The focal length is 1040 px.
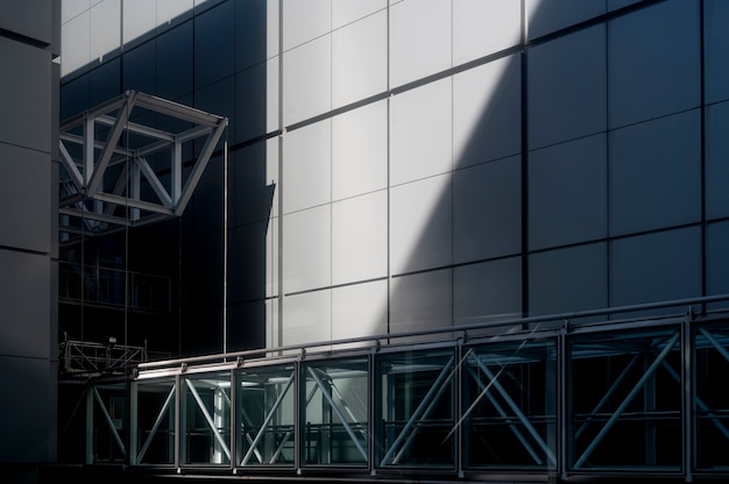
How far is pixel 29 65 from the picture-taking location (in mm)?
16234

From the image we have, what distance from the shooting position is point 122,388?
70.5ft

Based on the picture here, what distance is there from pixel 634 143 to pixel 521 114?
2.73 metres

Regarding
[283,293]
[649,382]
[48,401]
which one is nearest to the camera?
[649,382]

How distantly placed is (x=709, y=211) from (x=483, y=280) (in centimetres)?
503

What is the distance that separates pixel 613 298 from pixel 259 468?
22.6 ft

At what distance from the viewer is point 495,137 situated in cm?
2069

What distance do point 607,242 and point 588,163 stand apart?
5.10ft

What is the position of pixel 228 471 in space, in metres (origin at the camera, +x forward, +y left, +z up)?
(18.66, 2.44, -4.14)

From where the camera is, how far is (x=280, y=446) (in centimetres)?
1788

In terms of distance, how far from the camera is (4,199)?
15.7 metres

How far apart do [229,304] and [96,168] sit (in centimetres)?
495

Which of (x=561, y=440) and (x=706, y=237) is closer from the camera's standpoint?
(x=561, y=440)

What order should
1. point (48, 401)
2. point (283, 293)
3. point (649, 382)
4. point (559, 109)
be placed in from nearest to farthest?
1. point (649, 382)
2. point (48, 401)
3. point (559, 109)
4. point (283, 293)

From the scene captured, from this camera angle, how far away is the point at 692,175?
1727 centimetres

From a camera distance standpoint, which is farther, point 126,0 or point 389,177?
point 126,0

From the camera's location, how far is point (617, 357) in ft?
44.4

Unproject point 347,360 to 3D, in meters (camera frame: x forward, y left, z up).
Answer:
(16.94, 0.28, -1.93)

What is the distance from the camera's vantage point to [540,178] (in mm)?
19750

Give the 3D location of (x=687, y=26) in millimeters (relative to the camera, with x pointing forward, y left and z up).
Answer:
(17703, -5518, 3689)

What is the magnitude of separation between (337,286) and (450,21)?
648 cm

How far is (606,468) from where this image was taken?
43.1ft

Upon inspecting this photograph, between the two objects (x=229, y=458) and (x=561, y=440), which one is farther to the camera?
(x=229, y=458)
